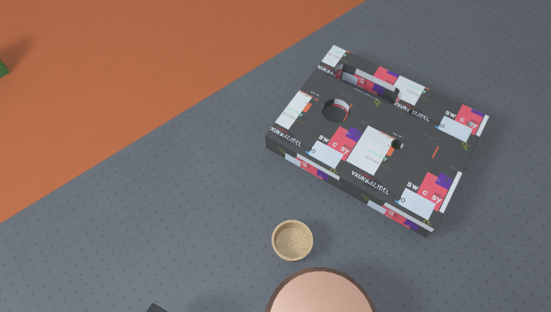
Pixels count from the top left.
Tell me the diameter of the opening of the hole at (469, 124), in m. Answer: 0.006
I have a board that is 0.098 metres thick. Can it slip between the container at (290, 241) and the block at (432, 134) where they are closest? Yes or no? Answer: No
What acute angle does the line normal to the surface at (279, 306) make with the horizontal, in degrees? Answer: 90
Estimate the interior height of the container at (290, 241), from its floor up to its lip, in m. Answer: 0.011
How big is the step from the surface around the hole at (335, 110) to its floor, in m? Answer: 0.012
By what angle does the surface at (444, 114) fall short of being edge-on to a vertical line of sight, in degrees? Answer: 90
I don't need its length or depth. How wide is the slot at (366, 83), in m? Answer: 0.024
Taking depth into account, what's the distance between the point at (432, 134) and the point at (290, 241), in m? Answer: 0.165
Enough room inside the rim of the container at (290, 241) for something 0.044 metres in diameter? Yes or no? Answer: No
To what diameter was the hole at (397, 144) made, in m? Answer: 0.011
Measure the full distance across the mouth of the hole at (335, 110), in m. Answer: 0.028
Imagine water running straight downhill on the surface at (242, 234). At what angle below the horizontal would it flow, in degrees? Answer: 0
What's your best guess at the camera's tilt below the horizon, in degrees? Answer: 62
